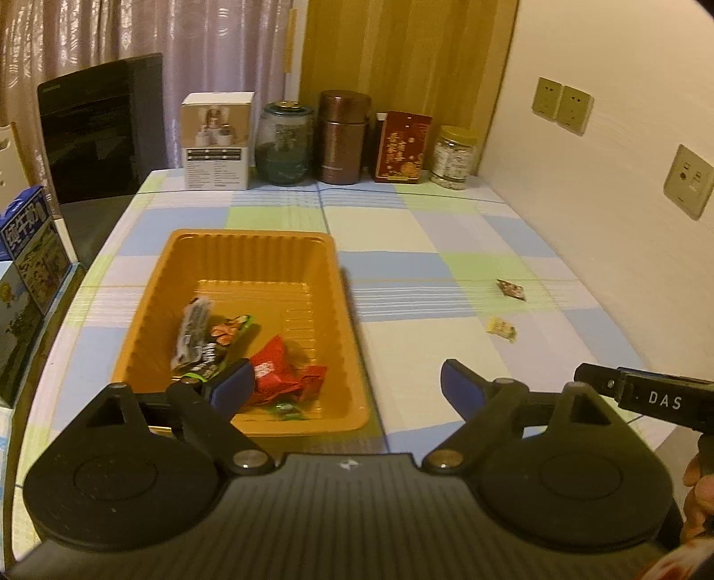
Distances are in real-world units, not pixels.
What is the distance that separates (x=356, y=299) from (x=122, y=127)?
73.0 cm

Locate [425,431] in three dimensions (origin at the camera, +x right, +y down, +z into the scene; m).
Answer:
(0.076, 0.146, 0.301)

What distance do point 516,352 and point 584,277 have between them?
0.300 metres

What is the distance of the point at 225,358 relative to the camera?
0.306 metres

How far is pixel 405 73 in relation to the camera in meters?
0.651

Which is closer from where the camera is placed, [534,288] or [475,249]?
[534,288]

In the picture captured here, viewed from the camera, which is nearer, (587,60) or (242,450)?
(242,450)

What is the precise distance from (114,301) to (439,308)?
0.441 metres

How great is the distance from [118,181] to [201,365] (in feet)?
2.402

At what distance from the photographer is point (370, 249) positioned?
528 millimetres

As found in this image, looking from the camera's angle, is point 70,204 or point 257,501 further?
point 70,204

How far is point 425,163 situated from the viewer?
0.814m

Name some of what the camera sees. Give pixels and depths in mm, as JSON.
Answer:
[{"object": "orange tray", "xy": [250, 250], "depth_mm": 417}, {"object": "table", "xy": [446, 232], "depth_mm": 600}]

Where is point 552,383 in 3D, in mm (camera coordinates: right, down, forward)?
(261, 128, 355)

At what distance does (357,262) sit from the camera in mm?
499

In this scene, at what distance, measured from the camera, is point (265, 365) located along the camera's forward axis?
1.004 feet

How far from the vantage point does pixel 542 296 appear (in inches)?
19.30

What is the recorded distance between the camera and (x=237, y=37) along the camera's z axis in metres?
1.100
